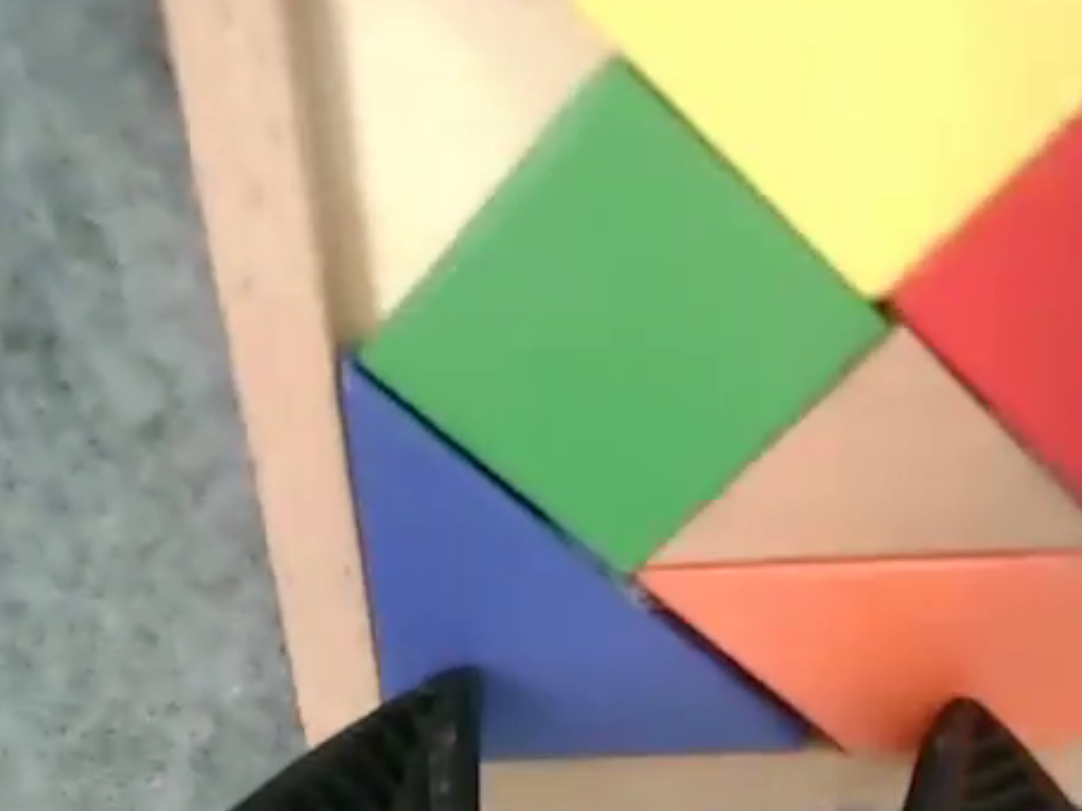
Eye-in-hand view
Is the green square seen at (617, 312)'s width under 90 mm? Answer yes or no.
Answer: Yes.
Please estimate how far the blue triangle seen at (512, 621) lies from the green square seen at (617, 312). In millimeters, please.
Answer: ~36 mm.
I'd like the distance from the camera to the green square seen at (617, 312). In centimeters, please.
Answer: ~10.1 cm.
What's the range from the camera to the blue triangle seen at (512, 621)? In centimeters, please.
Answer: ~11.8 cm.
